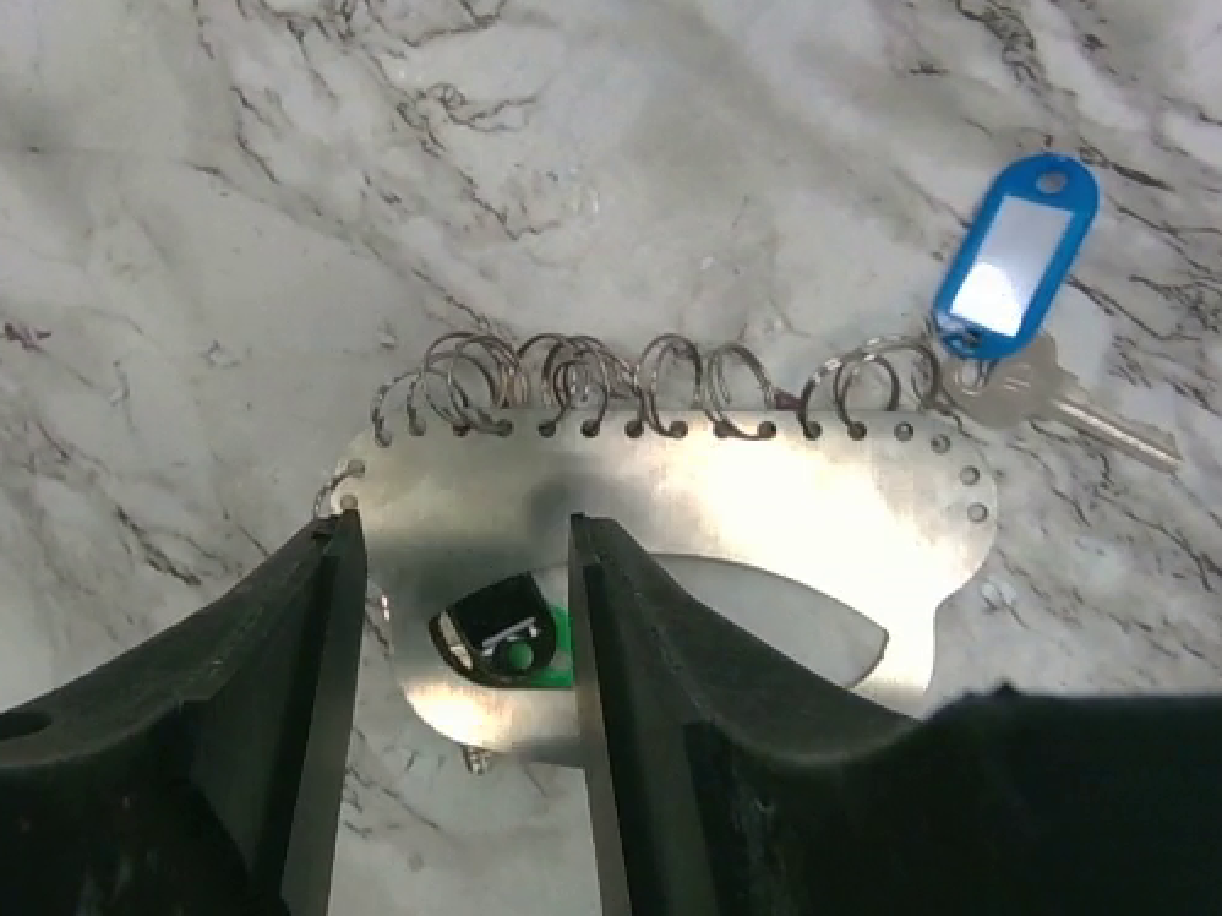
Operator: Tell me the distance from the camera to the blue key. Round it.
Robot: 8 inches
Operator: In this image, is the blue key narrower than 0.38 inches?
Robot: no
Operator: how long the blue key in real life
Round it.
Robot: 2 inches
